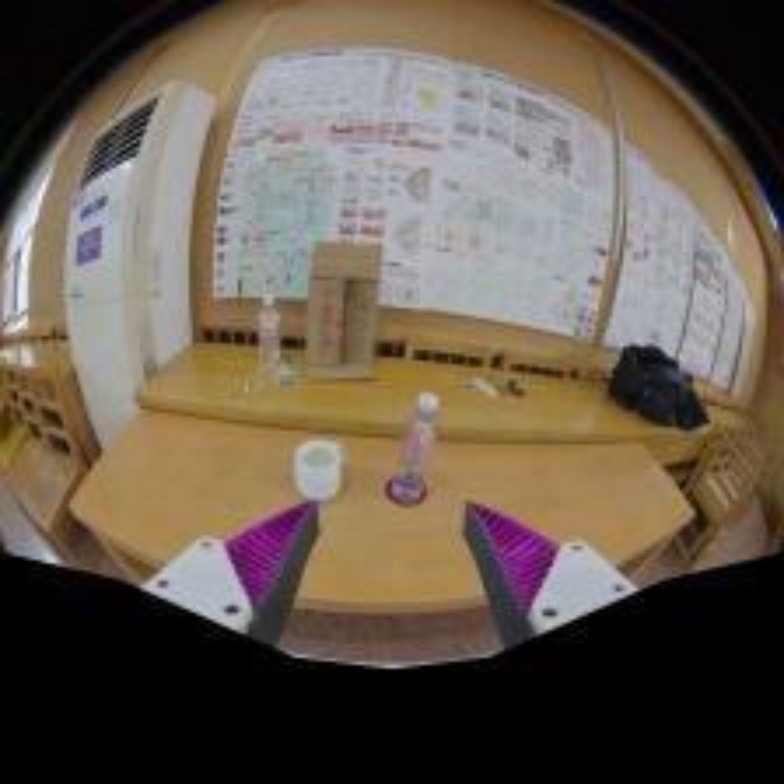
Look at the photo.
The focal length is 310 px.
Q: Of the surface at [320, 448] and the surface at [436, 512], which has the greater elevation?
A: surface at [320, 448]
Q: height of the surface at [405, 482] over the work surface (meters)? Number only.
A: 0.056
